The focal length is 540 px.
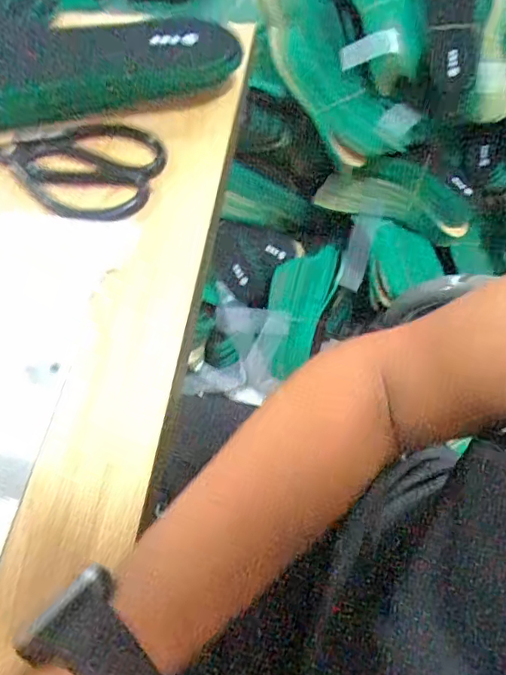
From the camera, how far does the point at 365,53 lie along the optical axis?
755 mm

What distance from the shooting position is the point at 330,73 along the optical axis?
792mm

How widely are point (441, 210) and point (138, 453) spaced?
0.712 meters

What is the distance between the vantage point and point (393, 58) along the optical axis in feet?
2.461

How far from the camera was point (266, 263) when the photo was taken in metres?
0.961

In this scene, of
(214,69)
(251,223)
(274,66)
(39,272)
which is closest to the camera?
(39,272)

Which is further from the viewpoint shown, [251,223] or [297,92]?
[251,223]

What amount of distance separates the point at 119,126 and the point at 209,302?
1.868 ft

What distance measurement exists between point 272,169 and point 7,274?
0.581 meters

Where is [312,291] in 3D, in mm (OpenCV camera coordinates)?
(106, -81, 949)

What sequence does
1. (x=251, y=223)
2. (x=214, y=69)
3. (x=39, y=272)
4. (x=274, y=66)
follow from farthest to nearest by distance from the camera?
1. (x=251, y=223)
2. (x=274, y=66)
3. (x=214, y=69)
4. (x=39, y=272)

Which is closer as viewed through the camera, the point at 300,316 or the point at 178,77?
the point at 178,77

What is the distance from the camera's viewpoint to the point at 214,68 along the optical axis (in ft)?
1.445

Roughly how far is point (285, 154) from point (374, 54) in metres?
0.199

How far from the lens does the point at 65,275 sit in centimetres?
38.1

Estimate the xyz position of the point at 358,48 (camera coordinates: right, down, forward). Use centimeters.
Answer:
(14.9, -40.7, 75.3)

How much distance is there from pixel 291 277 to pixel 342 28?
39.9cm

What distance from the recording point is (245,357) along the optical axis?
96.5cm

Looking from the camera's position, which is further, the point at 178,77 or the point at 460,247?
the point at 460,247

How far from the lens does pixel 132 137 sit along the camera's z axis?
0.434m

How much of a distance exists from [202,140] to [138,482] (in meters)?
0.274

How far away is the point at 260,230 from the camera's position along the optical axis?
3.092 ft

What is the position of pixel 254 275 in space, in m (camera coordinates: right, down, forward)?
(0.002, -0.110, 0.964)
